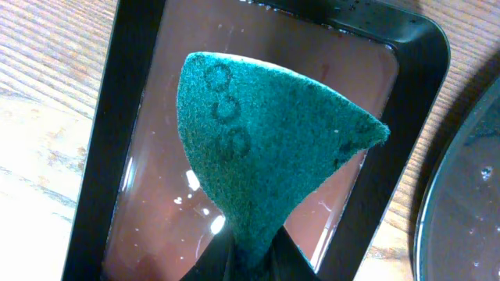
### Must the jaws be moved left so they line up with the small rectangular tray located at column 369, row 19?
No

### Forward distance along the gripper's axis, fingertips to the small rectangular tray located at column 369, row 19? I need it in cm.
About 10.4 centimeters along the axis.

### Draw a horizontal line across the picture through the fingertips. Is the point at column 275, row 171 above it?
Yes.

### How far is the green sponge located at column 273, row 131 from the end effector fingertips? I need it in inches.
Approximately 1.8 inches.

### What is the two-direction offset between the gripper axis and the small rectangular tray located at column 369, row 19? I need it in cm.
Shift 7.4 centimeters right and 7.1 centimeters up.

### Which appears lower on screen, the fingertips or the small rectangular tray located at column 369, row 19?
The fingertips are lower in the image.

